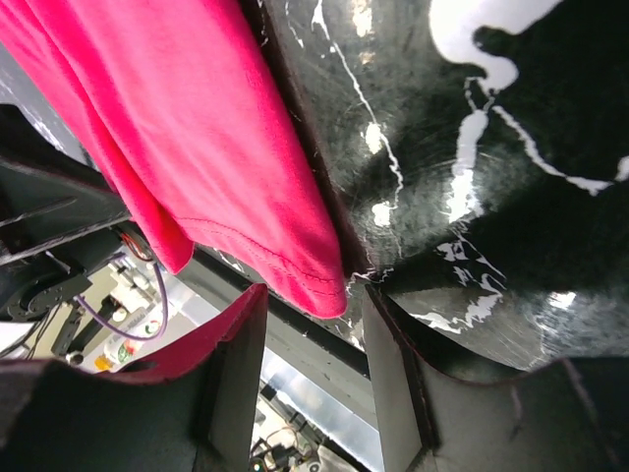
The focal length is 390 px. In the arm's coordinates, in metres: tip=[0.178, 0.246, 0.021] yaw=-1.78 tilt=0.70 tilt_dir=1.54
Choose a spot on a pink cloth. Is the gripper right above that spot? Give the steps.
Pink cloth: pixel (162, 86)
Spot straight below the gripper: (313, 290)
Error right in the image ≈ -0.067 m
Error up in the image ≈ 0.058 m
Image right, in the arm's axes = (cos(yaw), sin(yaw)) = (cos(-1.78), sin(-1.78)) = (-0.208, -0.978)
Image up, in the arm's axes = (-sin(yaw), cos(yaw)) = (0.978, -0.208)
Move = error right × image right + error up × image up = -0.067 × (-0.208, -0.978) + 0.058 × (0.978, -0.208) = (0.071, 0.053) m
Target = tip + move = (0.178, 0.246) + (0.071, 0.053) = (0.249, 0.299) m
Distance to move = √(0.071² + 0.053²) = 0.089 m
Lined up (within 0.02 m)? 0.089 ≥ 0.02, so no
